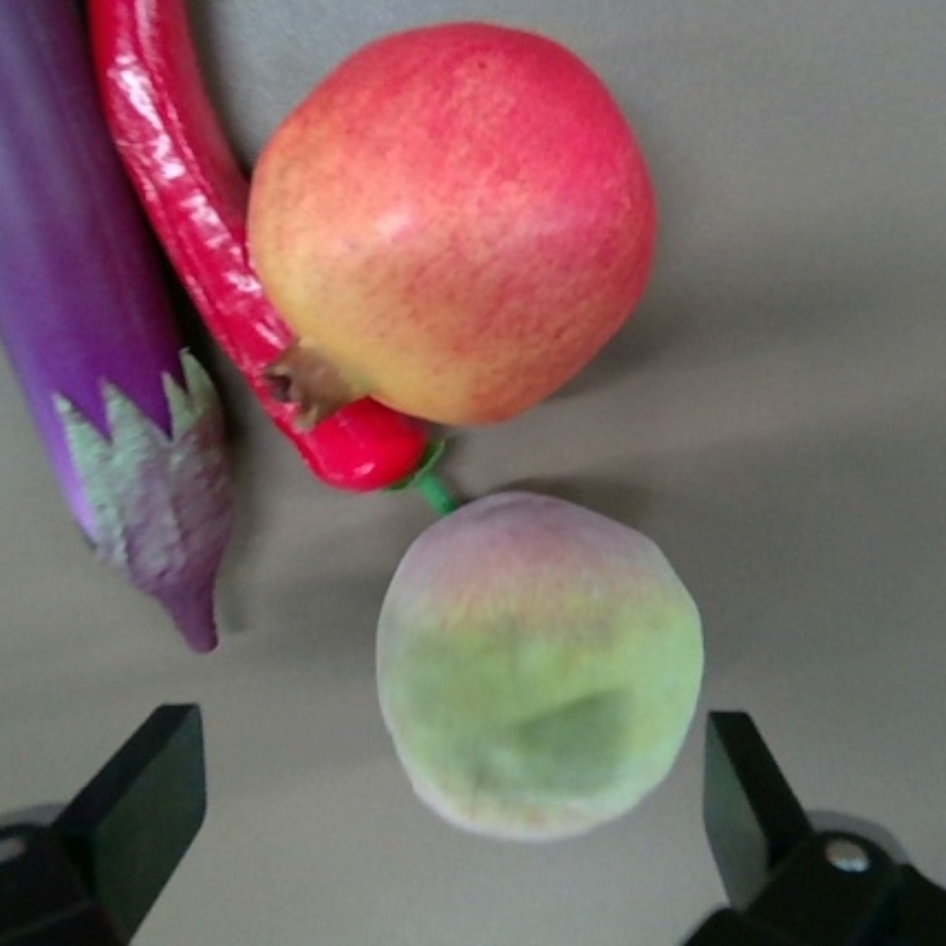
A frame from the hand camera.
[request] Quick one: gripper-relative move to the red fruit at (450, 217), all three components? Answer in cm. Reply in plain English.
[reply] Roughly 0.1 centimetres to the left, 9.6 centimetres up and 0.7 centimetres back.
